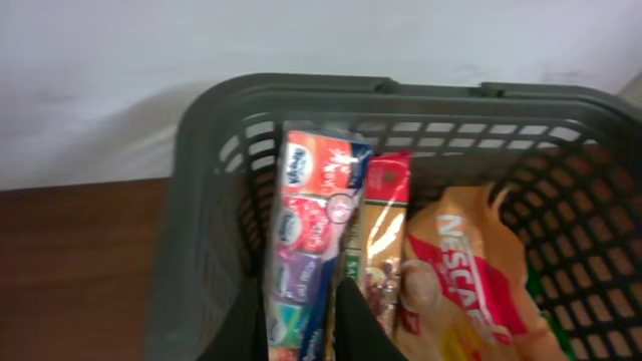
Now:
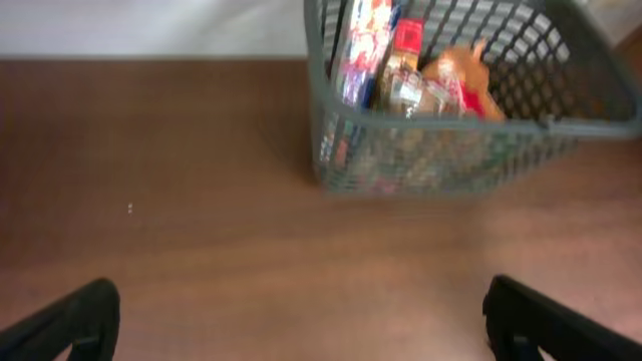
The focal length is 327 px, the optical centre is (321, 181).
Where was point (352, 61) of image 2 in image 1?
[289, 245]
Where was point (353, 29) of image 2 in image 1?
[285, 199]
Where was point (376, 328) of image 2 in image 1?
out of view
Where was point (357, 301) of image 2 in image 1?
out of view
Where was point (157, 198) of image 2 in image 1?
out of view
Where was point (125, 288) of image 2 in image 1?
out of view
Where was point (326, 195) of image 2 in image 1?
out of view
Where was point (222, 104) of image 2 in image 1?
[123, 261]
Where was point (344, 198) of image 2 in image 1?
out of view
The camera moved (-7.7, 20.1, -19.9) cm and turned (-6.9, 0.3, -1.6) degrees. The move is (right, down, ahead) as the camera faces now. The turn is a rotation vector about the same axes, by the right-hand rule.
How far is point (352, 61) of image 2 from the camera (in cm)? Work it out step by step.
In image 1: (289, 245)
Lens distortion: small
With the camera's turn undone = (289, 245) rotated by (6.9, -0.3, 1.6) degrees = (287, 204)
Disparity in y = 204 − 61 = 143 px
Pixels from centre = 204 − 181 = 23 px
Depth = (focal length × move down − pixels from centre × move ahead) / disparity = (327 × 20.1 − 23 × (-19.9)) / 143 = (6572.7 − (-457.7)) / 143 = 7030.4 / 143 = 49.2 cm
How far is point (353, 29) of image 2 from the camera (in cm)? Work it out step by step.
In image 1: (285, 199)
Lens distortion: small
With the camera's turn undone = (285, 199) rotated by (6.9, -0.3, 1.6) degrees = (283, 159)
Disparity in y = 159 − 29 = 130 px
Pixels from centre = 159 − 181 = -22 px
Depth = (focal length × move down − pixels from centre × move ahead) / disparity = (327 × 20.1 − (-22) × (-19.9)) / 130 = (6572.7 − 437.8) / 130 = 6134.9 / 130 = 47.2 cm
